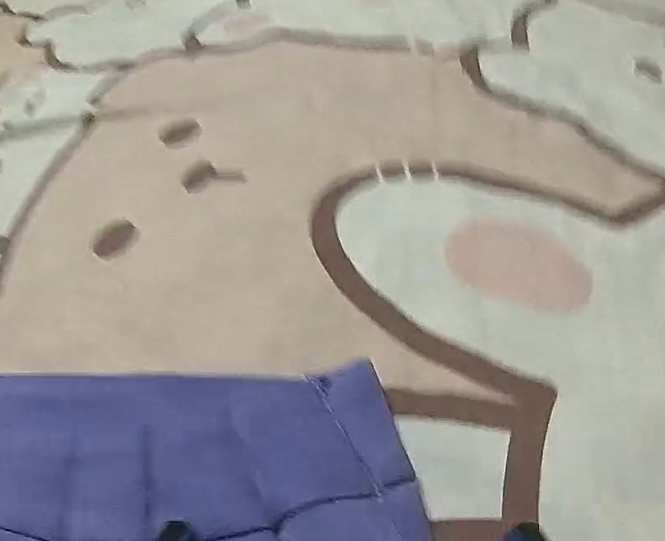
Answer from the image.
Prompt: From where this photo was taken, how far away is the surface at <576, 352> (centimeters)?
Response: about 17.2 centimeters

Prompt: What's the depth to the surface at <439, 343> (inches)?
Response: about 7.2 inches

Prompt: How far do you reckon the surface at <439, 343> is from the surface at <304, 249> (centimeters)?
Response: about 7.3 centimeters

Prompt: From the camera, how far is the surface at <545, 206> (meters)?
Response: about 0.221 meters

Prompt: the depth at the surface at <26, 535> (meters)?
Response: about 0.143 meters

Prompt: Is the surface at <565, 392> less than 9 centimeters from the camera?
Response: nope

